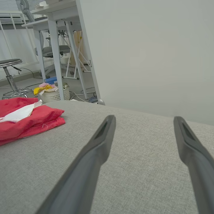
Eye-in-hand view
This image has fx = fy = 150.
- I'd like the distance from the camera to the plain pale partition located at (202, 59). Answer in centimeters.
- roughly 40.4 cm
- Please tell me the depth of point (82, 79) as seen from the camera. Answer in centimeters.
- roughly 154.9 cm
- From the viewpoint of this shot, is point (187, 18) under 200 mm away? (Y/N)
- N
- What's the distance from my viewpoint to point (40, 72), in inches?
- roughly 125.6 in
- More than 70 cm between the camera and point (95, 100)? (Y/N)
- Y
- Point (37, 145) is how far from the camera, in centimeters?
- roughly 32.3 cm
